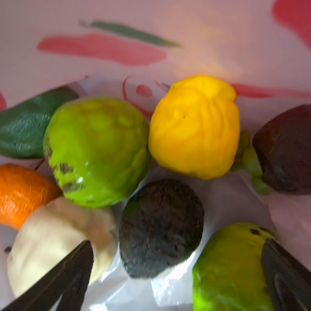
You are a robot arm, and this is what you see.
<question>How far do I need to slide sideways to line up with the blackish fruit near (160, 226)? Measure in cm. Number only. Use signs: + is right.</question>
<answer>-0.8</answer>
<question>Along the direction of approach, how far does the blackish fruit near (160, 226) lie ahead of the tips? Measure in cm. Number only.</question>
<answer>1.8</answer>
